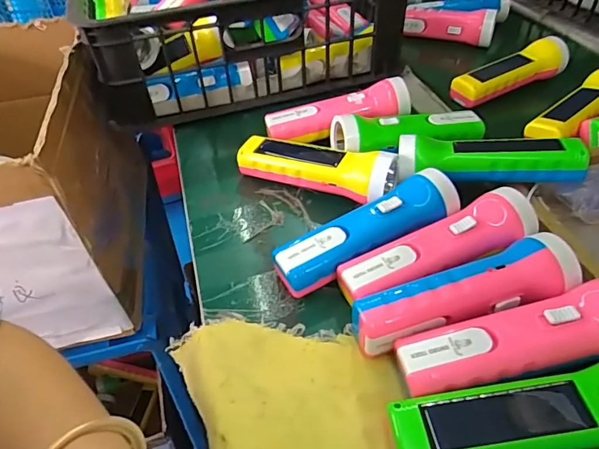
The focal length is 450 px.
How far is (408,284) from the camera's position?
0.32 m

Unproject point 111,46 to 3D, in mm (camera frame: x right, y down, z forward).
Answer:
(-203, -192, 490)

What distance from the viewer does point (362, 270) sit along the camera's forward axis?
344 millimetres

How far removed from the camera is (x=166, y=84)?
543mm

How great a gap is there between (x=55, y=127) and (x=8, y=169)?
0.228ft

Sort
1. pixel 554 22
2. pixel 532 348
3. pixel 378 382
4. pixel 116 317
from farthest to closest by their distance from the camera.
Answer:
pixel 554 22 → pixel 116 317 → pixel 378 382 → pixel 532 348

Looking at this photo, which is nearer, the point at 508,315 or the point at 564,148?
the point at 508,315

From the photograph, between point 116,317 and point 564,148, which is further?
point 116,317

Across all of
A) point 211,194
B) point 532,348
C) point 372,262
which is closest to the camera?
point 532,348

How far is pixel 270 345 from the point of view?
1.108ft

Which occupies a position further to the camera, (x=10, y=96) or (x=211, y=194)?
(x=10, y=96)

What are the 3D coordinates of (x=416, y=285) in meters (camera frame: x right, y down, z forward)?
(0.083, 0.044, 0.321)

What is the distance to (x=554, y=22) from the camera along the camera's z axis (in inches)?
30.01

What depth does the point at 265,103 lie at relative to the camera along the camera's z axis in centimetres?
58.4

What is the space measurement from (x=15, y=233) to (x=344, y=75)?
1.385 ft

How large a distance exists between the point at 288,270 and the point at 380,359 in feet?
0.31

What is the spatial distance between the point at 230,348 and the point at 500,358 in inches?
7.28

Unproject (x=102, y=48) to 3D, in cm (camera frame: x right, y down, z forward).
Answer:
(-21.2, -19.0, 48.9)

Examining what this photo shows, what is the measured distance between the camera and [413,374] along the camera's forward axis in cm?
28.6

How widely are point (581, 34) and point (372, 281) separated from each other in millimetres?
636

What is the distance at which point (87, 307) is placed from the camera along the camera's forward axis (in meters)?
0.49

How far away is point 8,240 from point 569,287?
1.550 feet

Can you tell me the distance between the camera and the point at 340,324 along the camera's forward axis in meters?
0.35
